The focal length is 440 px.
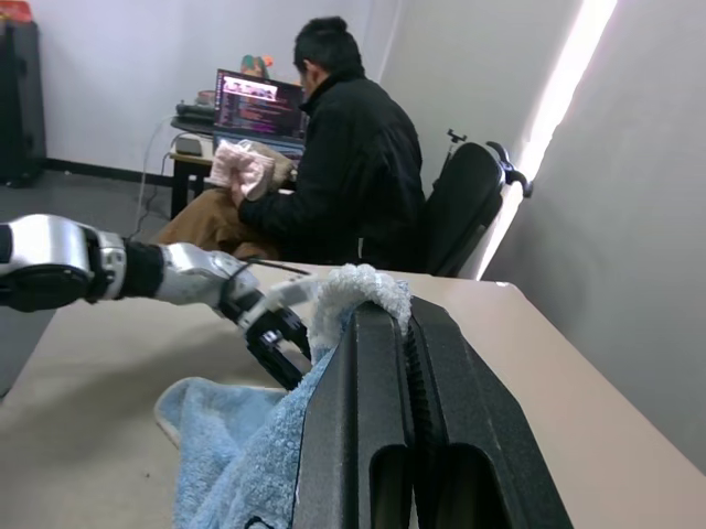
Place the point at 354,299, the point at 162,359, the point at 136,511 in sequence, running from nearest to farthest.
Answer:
the point at 354,299 → the point at 136,511 → the point at 162,359

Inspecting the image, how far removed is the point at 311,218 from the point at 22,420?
2.250ft

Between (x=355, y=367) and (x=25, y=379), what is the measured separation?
47.7cm

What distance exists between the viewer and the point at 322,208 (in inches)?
38.71

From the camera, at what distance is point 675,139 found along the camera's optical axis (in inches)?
32.37

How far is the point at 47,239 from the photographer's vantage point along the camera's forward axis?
13.46 inches

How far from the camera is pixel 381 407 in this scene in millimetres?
62

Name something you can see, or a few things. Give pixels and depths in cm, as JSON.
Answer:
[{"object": "person", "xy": [341, 153], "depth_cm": 97.9}]

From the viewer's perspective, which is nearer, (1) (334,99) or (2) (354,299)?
(2) (354,299)

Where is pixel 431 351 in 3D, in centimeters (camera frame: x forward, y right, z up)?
(7.3, 1.4, -1.4)

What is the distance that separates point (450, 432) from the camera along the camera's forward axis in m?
0.060

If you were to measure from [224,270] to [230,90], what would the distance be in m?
1.256

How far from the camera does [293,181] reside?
3.982ft

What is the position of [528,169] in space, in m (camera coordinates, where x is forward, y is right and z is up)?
(1.153, 0.484, 0.256)

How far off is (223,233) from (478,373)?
3.686 ft

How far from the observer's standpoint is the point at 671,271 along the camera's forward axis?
0.804 meters

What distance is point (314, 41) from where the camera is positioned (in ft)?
3.819

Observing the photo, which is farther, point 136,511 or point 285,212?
point 285,212
